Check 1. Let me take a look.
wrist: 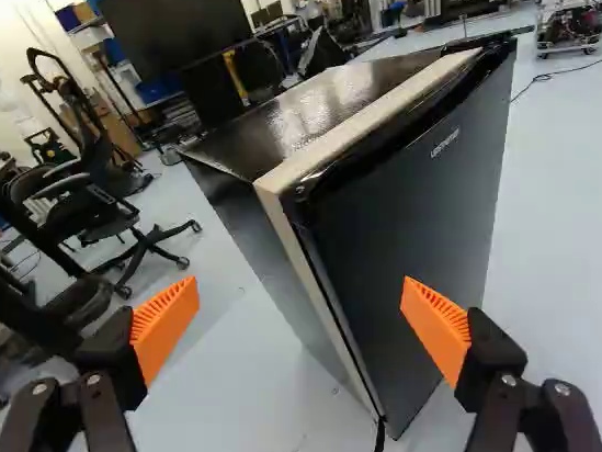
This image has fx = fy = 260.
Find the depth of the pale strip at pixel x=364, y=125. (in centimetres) Around 30.7 cm.
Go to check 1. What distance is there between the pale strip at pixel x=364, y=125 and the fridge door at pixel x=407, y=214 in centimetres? Around 12.7 cm.
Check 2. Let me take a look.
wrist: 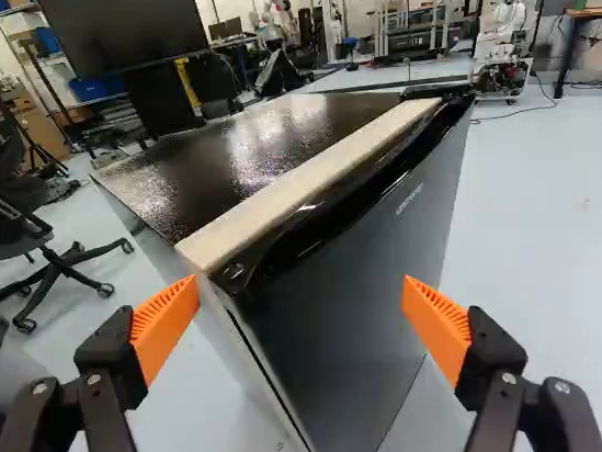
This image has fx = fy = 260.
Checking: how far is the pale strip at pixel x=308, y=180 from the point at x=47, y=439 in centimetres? Around 22.4 cm.
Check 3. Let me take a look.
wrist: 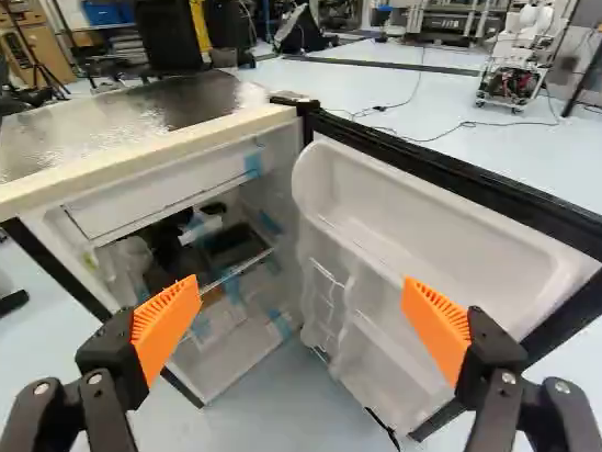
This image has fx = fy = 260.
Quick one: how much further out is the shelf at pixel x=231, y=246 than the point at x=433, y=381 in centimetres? Around 31.1 cm.
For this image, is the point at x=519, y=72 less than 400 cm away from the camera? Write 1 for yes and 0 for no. 1
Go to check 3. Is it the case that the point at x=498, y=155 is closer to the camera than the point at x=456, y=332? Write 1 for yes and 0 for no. 0
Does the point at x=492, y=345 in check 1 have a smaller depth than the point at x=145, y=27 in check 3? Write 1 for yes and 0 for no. 1
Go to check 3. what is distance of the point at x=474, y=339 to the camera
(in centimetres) Around 11.8 cm.
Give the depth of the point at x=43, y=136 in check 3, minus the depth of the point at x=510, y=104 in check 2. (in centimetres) -219.8 cm.
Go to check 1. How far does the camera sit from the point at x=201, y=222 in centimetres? Around 192.7 cm.
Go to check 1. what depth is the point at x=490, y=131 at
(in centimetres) Around 42.5 cm.
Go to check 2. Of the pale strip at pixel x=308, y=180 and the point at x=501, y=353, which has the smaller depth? The point at x=501, y=353.
